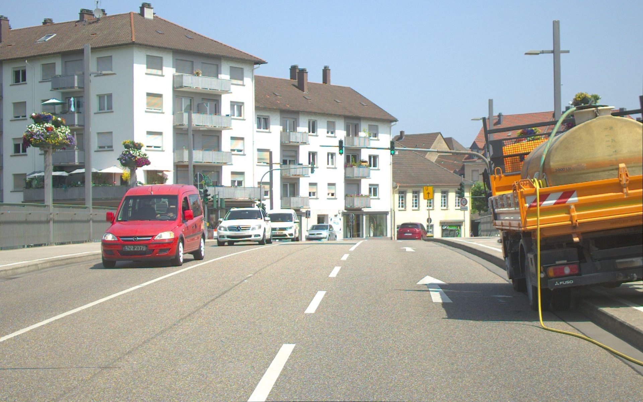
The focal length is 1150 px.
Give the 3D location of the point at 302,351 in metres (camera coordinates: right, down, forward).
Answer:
(-0.16, 1.41, 10.57)

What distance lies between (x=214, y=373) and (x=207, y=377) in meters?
0.21

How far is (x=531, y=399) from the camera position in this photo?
8.25 m

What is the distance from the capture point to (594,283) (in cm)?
1288

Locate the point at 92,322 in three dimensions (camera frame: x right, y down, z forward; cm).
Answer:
(-258, 142, 1301)

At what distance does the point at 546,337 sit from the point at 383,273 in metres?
9.11

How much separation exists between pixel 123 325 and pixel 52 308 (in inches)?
101

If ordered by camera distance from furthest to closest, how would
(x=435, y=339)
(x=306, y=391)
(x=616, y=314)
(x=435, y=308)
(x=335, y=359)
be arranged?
(x=435, y=308) → (x=616, y=314) → (x=435, y=339) → (x=335, y=359) → (x=306, y=391)

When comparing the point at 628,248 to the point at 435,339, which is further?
the point at 628,248

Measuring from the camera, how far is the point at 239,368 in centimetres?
962

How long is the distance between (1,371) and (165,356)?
1485mm

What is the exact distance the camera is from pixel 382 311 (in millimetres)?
14116

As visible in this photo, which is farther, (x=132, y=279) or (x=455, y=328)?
(x=132, y=279)

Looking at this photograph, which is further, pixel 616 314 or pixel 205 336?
pixel 616 314

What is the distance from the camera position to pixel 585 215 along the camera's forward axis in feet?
42.0

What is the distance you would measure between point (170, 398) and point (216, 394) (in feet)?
1.12

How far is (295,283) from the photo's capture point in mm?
18319

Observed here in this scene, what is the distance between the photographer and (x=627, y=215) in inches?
497

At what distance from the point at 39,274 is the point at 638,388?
1584cm

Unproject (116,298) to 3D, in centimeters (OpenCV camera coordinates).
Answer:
(-284, 142, 1608)

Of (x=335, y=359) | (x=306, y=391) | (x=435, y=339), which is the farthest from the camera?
(x=435, y=339)

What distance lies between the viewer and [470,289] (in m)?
17.3

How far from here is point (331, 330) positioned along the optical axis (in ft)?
39.7
